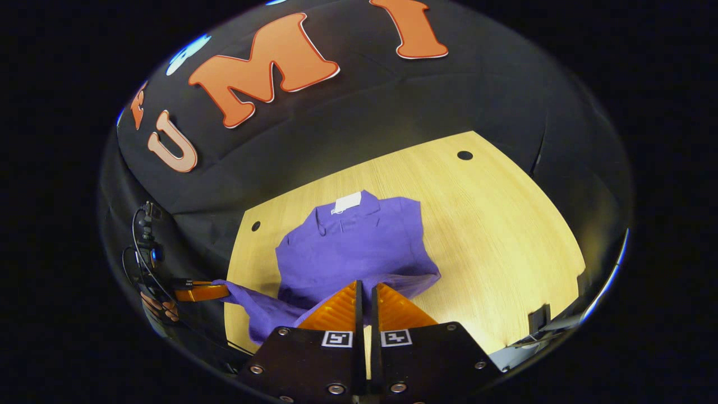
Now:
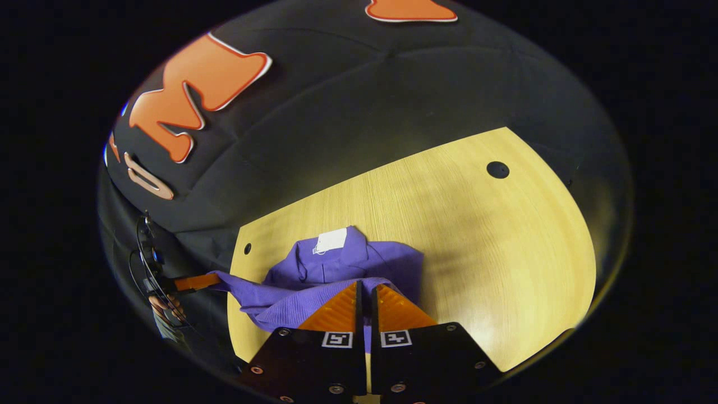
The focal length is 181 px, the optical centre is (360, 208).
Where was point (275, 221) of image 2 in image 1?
[287, 200]
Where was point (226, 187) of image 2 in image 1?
[257, 160]
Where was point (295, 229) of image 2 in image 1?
[310, 204]
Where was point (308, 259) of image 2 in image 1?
[327, 219]
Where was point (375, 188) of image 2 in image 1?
[379, 169]
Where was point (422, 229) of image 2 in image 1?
[417, 189]
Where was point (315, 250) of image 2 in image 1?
[334, 211]
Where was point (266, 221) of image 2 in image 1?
[277, 202]
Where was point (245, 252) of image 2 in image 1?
[253, 230]
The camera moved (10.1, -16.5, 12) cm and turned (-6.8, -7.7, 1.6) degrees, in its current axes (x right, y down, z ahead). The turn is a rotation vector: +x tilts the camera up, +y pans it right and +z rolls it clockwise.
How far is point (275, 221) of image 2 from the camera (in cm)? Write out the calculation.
In image 1: (287, 200)
Lens distortion: too large to triangulate
Depth by eye ≈ 57.4 cm
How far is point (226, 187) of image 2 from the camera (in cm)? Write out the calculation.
In image 1: (257, 160)
Lens distortion: too large to triangulate
Depth by eye ≈ 40.5 cm
